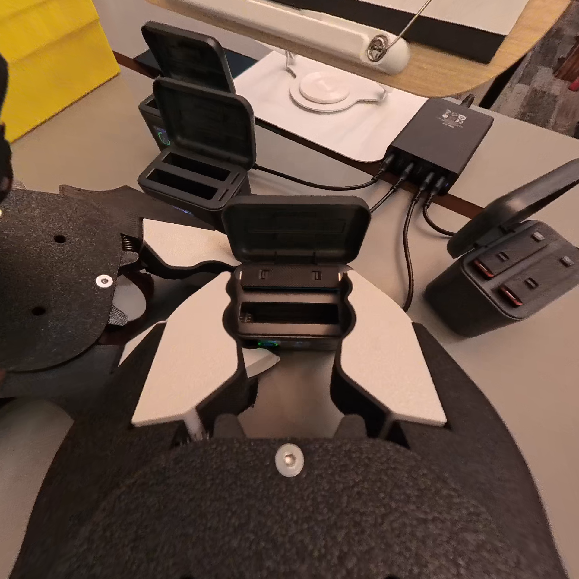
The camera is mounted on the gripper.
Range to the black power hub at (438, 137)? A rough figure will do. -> 232 mm
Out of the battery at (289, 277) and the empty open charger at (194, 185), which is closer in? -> the battery
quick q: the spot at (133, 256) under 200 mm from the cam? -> yes
